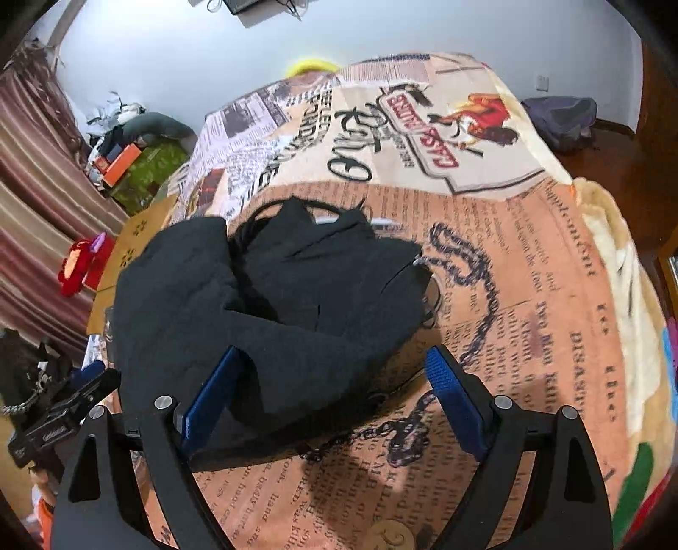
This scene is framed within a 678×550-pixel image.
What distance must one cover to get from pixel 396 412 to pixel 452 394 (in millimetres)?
72

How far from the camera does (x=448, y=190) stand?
0.252 meters

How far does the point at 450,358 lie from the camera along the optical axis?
0.095 metres

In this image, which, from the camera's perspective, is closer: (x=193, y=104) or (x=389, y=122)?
(x=389, y=122)

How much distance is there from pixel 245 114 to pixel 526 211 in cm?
58.5

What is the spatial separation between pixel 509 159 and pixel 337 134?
27.9cm

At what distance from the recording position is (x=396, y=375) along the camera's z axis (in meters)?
0.163

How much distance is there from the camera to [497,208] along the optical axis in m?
0.222

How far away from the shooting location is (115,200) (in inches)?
49.00

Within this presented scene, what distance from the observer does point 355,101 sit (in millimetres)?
414

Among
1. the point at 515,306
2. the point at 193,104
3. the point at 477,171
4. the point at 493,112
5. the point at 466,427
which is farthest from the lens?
the point at 193,104

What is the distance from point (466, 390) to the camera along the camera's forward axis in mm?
76

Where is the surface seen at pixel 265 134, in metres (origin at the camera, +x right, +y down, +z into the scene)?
(-0.137, -0.306, 0.478)

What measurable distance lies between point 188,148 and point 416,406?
1.895m

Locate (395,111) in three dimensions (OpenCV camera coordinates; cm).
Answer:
(11.3, -29.6, 38.0)

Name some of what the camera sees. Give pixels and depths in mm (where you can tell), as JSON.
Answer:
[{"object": "newspaper-print blanket", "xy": [529, 271], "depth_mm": 149}, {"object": "dark bag", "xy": [563, 116]}, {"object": "orange box", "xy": [120, 163], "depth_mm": 997}]

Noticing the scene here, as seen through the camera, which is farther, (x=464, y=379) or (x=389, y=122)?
(x=389, y=122)

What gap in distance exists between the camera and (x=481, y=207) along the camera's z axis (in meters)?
0.228
